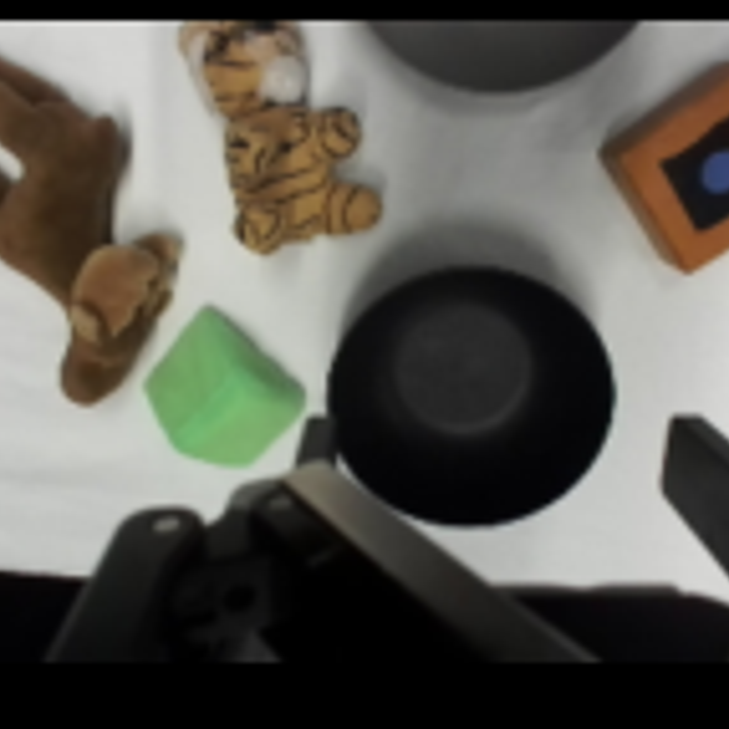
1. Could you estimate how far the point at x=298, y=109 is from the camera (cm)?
36.4
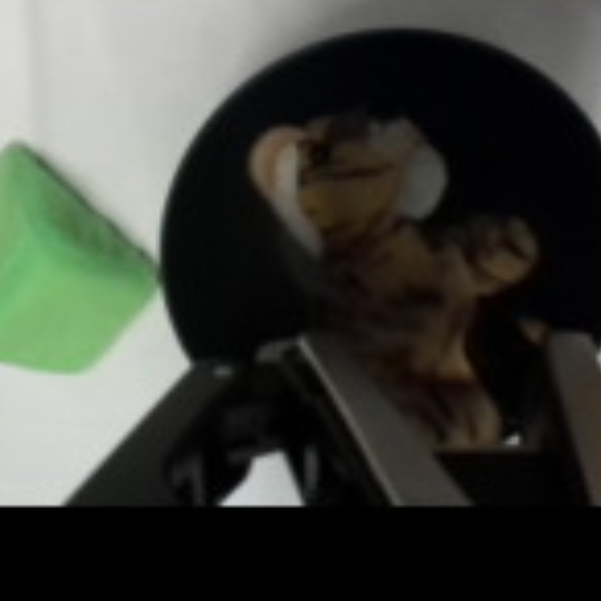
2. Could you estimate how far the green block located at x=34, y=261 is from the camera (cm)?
21.3
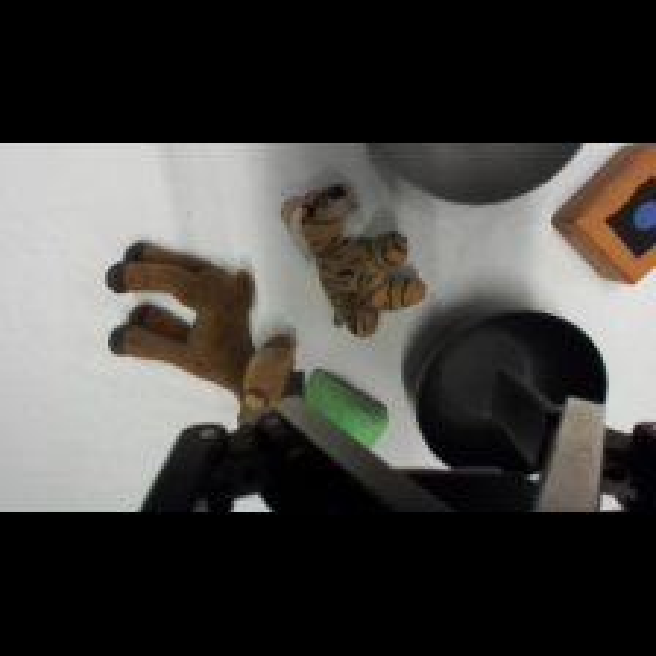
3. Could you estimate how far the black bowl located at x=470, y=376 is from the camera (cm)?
39.1
